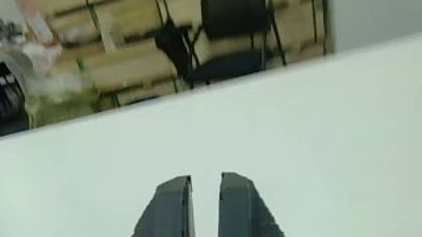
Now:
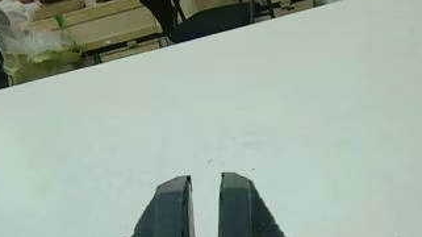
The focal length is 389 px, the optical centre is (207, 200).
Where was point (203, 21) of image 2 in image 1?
[216, 66]
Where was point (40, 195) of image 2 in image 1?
[58, 236]
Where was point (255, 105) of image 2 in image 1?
[269, 152]
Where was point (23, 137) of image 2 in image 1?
[43, 178]
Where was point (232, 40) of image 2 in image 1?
[246, 87]
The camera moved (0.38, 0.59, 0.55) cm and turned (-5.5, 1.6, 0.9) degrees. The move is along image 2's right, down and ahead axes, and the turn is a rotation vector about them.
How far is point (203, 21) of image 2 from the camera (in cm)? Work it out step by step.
Match in image 1: (216, 66)
Lens distortion: small
Without the rotation = (216, 66) rotated by (5.5, -1.6, -0.9) degrees = (203, 23)
Disparity in y = 23 - 21 = 2 px, too small to triangulate
Depth by eye ≈ 227.7 cm
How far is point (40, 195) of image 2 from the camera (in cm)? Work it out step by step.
Match in image 1: (58, 236)
Lens distortion: small
Without the rotation = (58, 236) rotated by (5.5, -1.6, -0.9) degrees = (46, 201)
Disparity in x = 46 - 40 = 6 px, too small to triangulate
Depth by eye ≈ 35.1 cm
